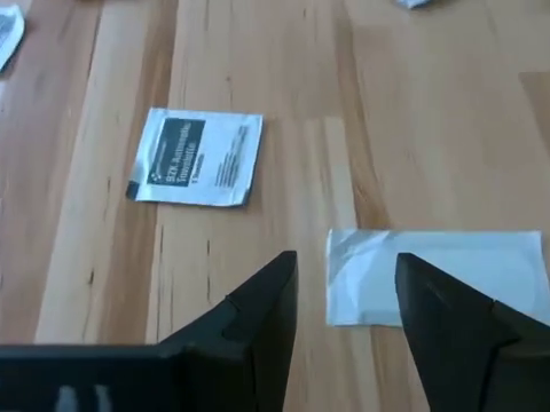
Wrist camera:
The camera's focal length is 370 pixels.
axial distance tip to the plain white packet at (x=477, y=261) (centimeters) = 5.1
gripper lateral delta to the plain white packet at (x=477, y=261) (centimeters) = right: 6.0
